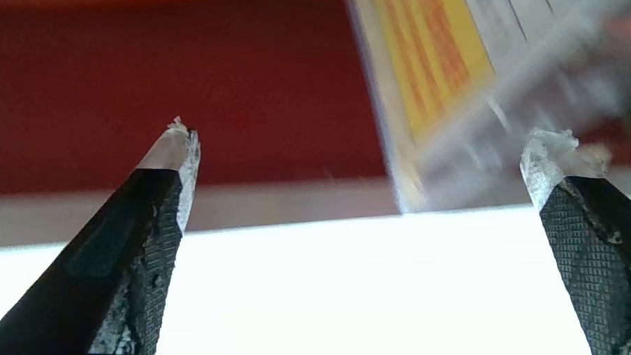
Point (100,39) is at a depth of 23 centimetres.
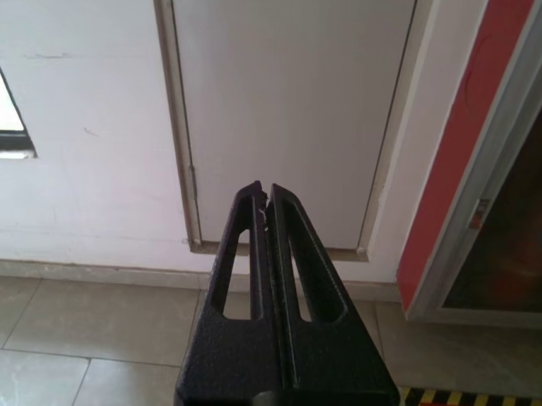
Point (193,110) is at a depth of 103 centimetres.
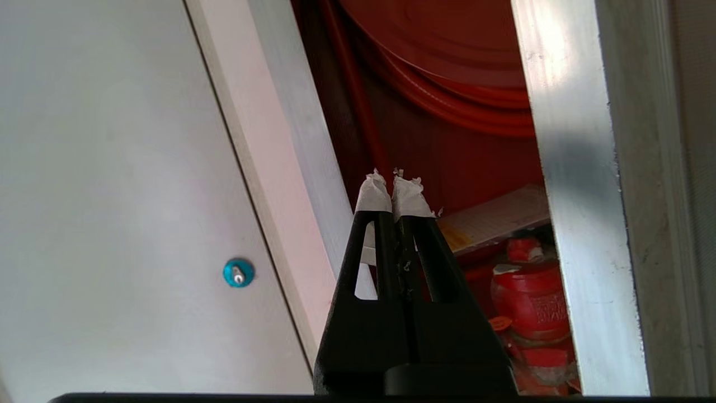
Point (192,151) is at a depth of 56 centimetres.
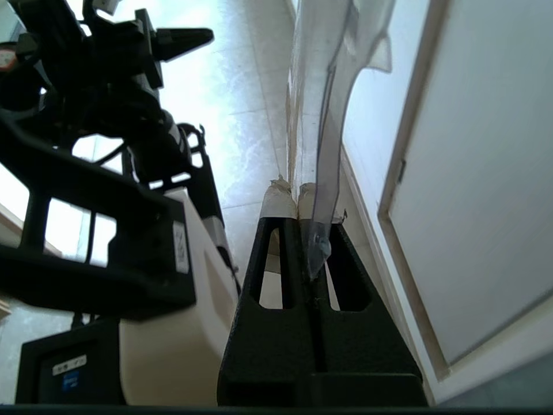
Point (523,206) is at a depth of 61 centimetres.
